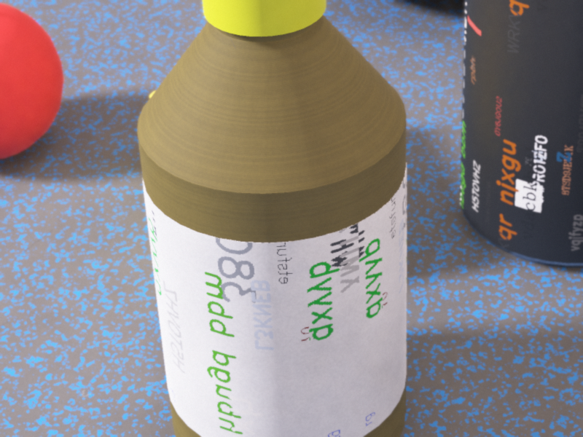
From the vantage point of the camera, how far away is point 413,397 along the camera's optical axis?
0.445 metres

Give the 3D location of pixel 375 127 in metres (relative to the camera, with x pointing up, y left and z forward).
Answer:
(0.022, -0.021, 0.366)

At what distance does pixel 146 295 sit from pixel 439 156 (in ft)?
0.420

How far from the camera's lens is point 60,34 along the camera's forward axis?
641mm

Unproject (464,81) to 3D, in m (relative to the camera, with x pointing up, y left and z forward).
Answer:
(0.045, -0.056, 0.486)

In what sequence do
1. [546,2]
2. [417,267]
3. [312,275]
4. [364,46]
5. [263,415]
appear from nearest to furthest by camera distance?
[312,275] → [263,415] → [546,2] → [417,267] → [364,46]

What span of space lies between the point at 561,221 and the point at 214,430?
0.140 meters

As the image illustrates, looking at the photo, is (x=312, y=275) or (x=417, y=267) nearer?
(x=312, y=275)

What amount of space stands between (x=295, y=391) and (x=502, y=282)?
4.72 inches

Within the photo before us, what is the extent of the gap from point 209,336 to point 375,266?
4.7 centimetres

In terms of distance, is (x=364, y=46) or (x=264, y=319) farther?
(x=364, y=46)

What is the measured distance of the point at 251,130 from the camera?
356 millimetres

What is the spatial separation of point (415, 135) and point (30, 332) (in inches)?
6.67

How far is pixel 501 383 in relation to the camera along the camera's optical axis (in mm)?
448

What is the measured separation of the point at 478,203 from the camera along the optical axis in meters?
0.496

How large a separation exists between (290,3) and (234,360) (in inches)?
3.80

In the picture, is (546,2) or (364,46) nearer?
(546,2)

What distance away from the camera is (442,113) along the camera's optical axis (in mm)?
575

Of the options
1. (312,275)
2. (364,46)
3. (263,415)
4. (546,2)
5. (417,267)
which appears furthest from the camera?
(364,46)

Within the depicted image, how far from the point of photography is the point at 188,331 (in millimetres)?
392

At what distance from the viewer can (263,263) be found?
0.367 meters

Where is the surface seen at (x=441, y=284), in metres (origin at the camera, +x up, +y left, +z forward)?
(-0.022, -0.049, 0.488)

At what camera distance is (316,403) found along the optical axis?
15.57 inches
